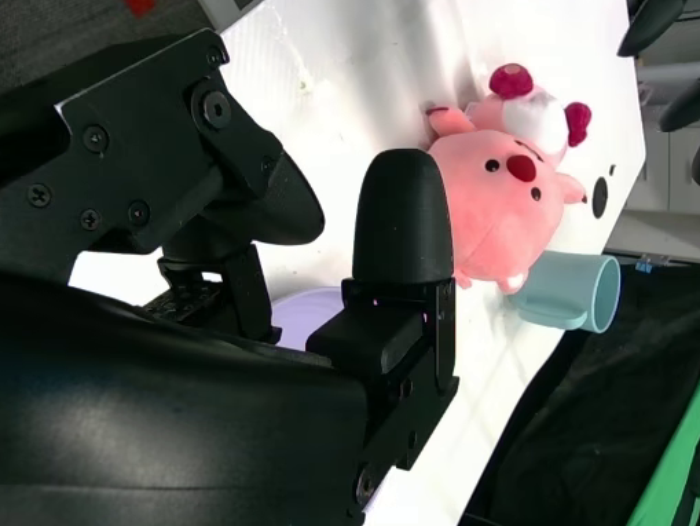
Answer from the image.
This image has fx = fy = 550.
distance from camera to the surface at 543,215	16.3 inches
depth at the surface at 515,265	16.6 inches
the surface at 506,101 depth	17.8 inches
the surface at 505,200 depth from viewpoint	15.8 inches
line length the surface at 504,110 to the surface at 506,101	0.4 inches
